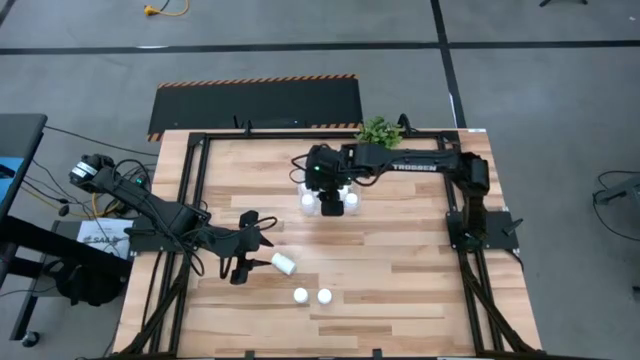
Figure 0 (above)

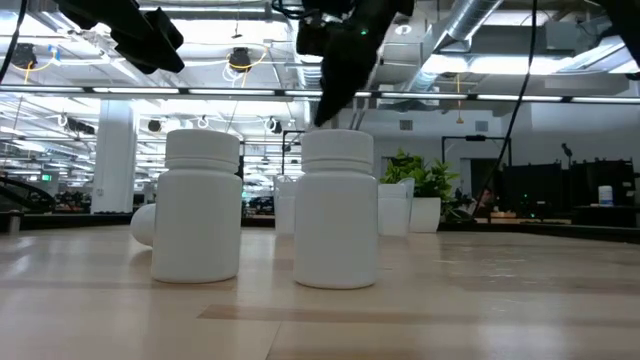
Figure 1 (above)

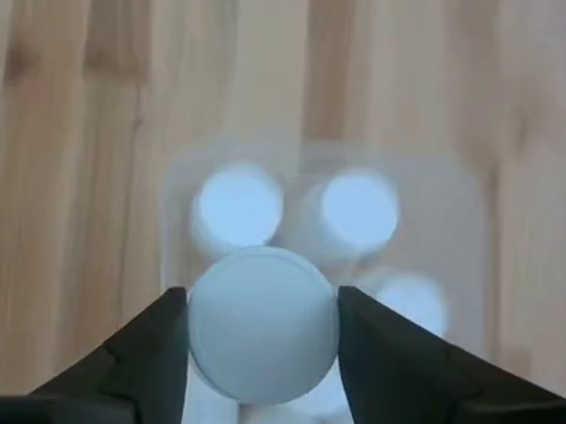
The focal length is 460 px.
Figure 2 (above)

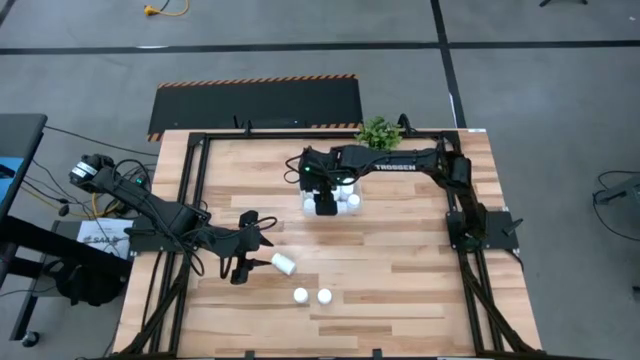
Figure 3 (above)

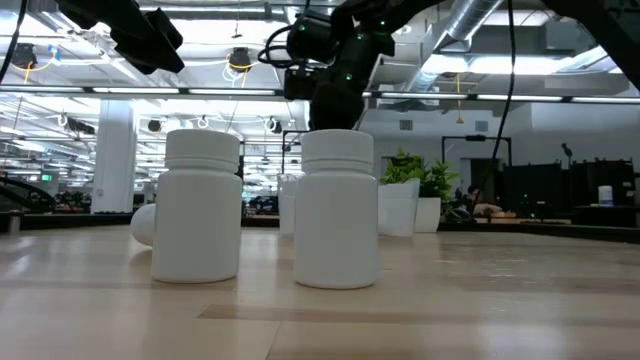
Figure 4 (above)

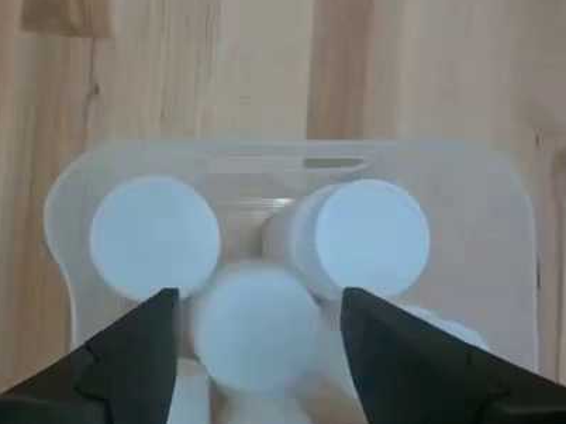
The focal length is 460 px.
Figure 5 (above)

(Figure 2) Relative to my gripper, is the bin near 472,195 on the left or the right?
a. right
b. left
a
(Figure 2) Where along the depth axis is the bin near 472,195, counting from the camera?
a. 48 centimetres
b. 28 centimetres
b
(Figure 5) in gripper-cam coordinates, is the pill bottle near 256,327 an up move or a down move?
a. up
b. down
b
